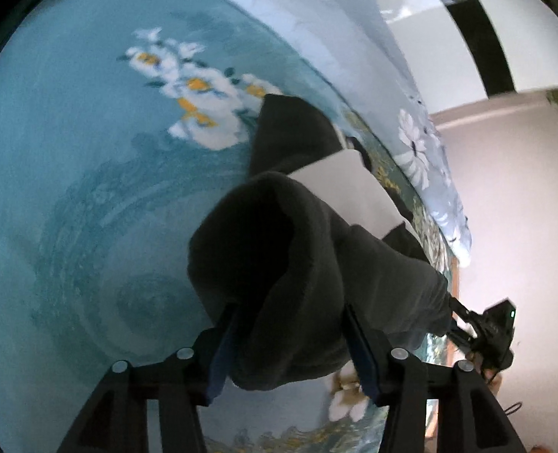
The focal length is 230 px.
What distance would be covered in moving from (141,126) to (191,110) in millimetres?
52

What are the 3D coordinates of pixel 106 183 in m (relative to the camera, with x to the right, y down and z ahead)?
(-0.126, -0.034, 0.135)

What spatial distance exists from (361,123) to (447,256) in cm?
73.6

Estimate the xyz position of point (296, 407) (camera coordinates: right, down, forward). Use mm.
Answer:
(17, 195, 197)

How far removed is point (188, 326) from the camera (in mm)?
157

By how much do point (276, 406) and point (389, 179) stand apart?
0.464m

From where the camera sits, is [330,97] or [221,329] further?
[330,97]

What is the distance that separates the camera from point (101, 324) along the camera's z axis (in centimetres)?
11.5

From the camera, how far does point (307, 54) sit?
1.083 feet

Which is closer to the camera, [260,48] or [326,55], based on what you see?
[260,48]

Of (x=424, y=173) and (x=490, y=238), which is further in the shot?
(x=490, y=238)

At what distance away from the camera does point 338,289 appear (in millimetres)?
106

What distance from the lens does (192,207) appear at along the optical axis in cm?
17.8

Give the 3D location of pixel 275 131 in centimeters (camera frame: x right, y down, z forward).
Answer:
(-0.4, -9.2, 21.5)

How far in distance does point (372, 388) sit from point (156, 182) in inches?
7.25

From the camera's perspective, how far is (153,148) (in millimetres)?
163

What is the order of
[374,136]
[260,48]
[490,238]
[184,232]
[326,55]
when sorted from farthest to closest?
[490,238] → [374,136] → [326,55] → [260,48] → [184,232]

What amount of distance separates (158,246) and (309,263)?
116 millimetres

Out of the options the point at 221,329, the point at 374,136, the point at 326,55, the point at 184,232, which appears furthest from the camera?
the point at 374,136

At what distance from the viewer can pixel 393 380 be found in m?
0.060

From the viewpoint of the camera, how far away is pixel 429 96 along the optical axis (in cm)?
122.0

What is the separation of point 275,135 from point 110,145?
5.84 inches

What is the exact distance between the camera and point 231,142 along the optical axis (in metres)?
0.213
